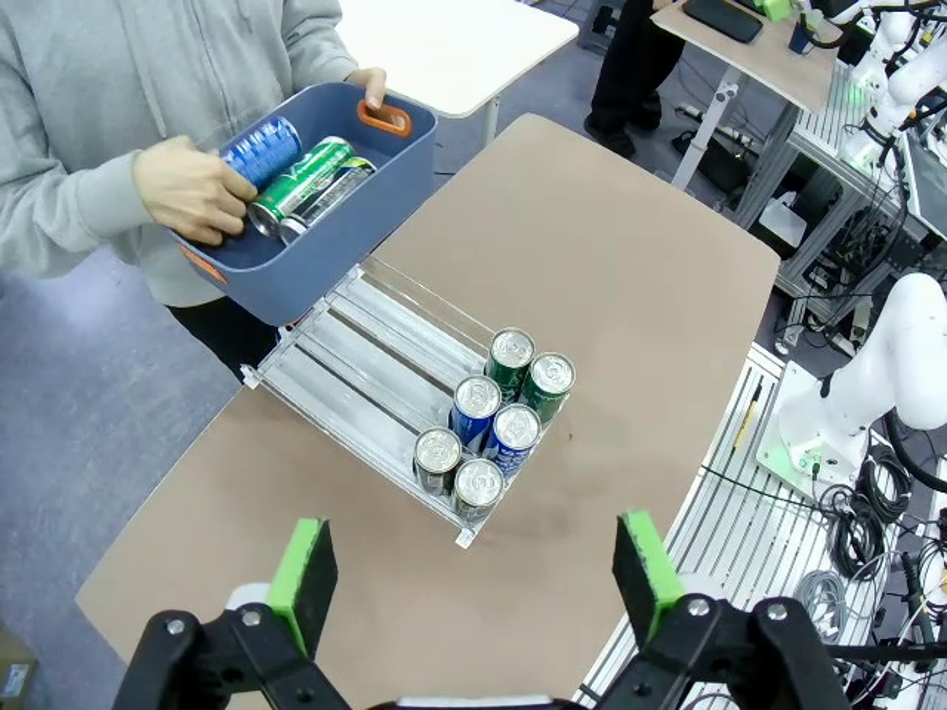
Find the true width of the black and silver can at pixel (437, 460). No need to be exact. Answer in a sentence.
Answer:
My estimate is 5 cm.
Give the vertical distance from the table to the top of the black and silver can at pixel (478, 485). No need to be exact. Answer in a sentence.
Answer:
Its top is 13 cm up.
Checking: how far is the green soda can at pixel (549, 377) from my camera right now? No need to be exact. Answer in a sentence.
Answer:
It's 59 cm away.
